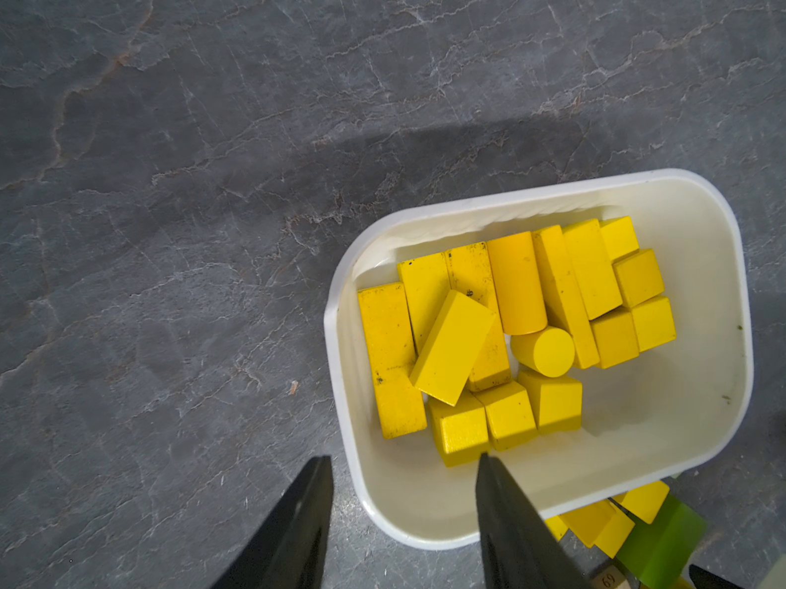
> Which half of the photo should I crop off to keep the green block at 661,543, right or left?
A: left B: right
A: left
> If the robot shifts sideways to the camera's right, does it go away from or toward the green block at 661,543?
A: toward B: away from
A: toward
